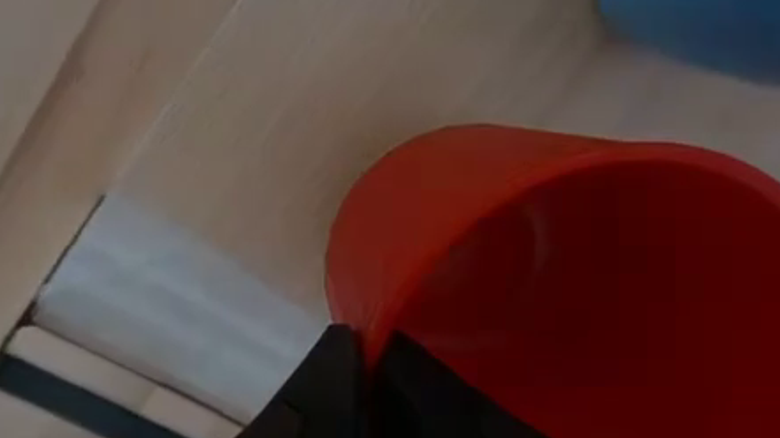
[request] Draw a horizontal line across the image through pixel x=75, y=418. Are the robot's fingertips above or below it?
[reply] Above.
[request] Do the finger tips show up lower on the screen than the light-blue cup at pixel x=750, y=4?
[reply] Yes.
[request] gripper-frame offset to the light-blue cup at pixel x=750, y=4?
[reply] 0.083 meters to the right, 0.065 meters up, 0.035 meters forward.
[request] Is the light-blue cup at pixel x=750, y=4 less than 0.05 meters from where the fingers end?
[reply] No.
